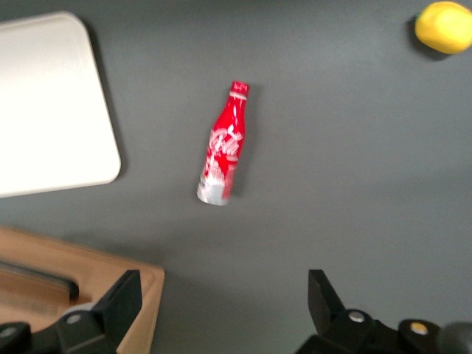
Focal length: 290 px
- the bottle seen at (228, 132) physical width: 2 inches
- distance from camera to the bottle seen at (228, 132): 16 inches
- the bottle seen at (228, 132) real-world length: 7 inches
